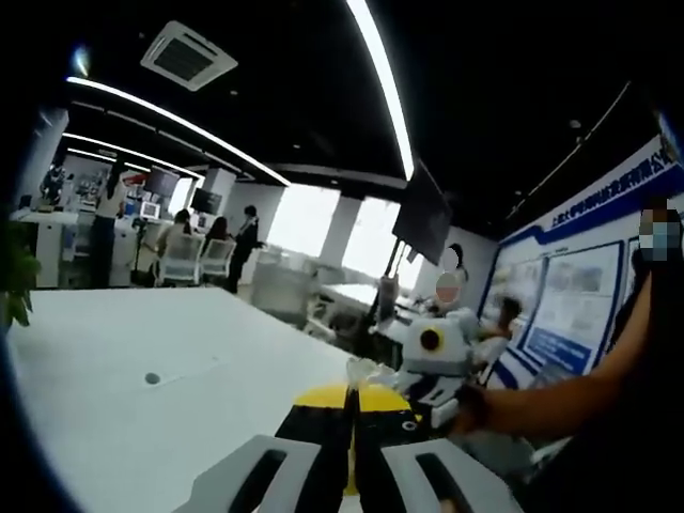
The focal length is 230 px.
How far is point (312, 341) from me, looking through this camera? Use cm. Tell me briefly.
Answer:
In this image, the depth of point (312, 341) is roughly 90 cm.
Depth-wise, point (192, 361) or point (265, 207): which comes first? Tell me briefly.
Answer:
Of point (192, 361) and point (265, 207), the lower depth value goes to point (192, 361).
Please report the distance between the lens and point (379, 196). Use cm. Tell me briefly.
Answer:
In this image, the depth of point (379, 196) is roughly 467 cm.
